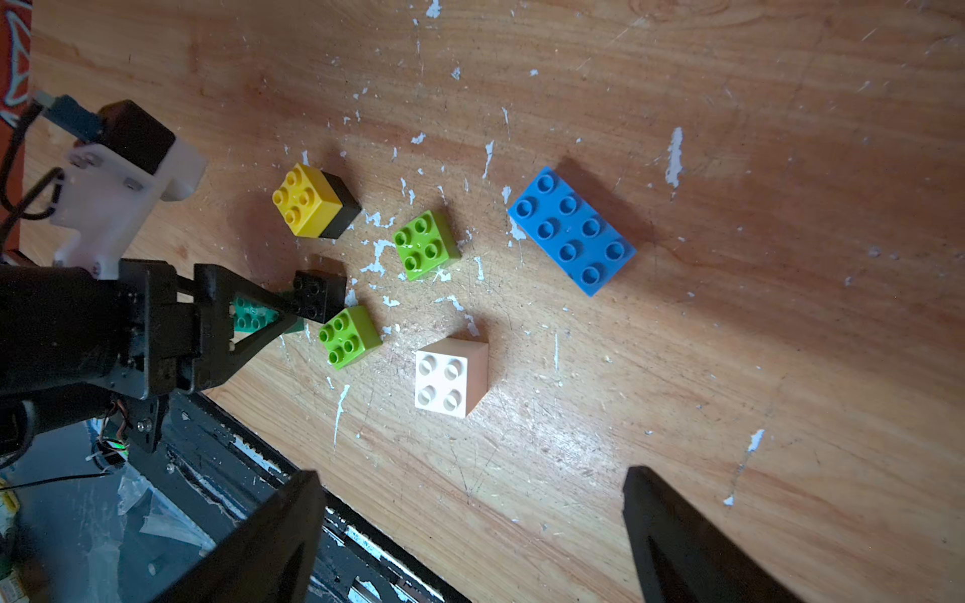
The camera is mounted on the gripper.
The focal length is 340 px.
**Question:** I'm wondering how far the blue brick at pixel (554, 216) is from the white cube at pixel (450, 361).
A) 0.056 m
B) 0.093 m
C) 0.260 m
D) 0.156 m
**Answer:** B

**Question:** Find the depth of the blue brick at pixel (554, 216).
A) 0.329 m
B) 0.181 m
**Answer:** B

**Question:** How big is the blue brick at pixel (554, 216) along its longest side?
A) 0.063 m
B) 0.128 m
**Answer:** A

**Question:** Compute the depth of the white cube in camera coordinates.
A) 0.105 m
B) 0.190 m
**Answer:** B

